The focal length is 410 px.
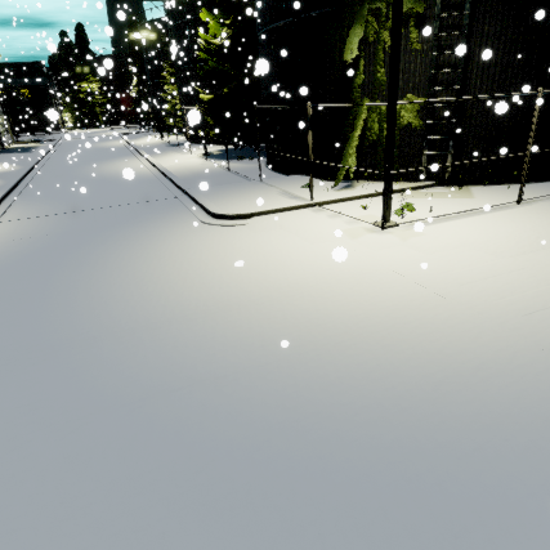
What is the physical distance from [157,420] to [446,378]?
378 centimetres

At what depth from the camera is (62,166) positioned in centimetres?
3011

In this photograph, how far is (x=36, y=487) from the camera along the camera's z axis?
4198 mm

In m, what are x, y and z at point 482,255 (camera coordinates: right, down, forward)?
(4.71, -0.41, 9.30)

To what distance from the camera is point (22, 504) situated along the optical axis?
4017 millimetres

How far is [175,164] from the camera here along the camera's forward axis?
2724 centimetres

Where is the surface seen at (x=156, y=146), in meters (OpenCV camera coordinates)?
(-11.26, -12.11, 40.72)

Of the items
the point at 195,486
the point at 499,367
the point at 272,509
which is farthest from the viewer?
the point at 499,367

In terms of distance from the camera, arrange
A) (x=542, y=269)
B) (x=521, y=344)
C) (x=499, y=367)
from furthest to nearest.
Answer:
(x=542, y=269) → (x=521, y=344) → (x=499, y=367)

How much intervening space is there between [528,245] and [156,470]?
30.5ft

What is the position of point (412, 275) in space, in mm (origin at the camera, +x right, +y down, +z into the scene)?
(2891, 26, 8583)

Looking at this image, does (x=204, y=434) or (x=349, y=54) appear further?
(x=349, y=54)

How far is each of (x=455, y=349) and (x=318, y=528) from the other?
11.5ft

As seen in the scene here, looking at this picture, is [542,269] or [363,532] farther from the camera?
[542,269]

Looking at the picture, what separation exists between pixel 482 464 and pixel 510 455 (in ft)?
1.17

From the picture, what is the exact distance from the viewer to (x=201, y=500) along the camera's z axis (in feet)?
12.8

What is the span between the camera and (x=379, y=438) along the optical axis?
4446 mm

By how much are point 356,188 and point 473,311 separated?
30.9 feet

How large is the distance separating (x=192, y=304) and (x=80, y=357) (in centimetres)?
222

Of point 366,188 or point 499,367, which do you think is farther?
point 366,188

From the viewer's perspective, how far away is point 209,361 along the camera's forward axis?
614cm

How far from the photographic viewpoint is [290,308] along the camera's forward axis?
754cm

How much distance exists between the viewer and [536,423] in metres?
4.50
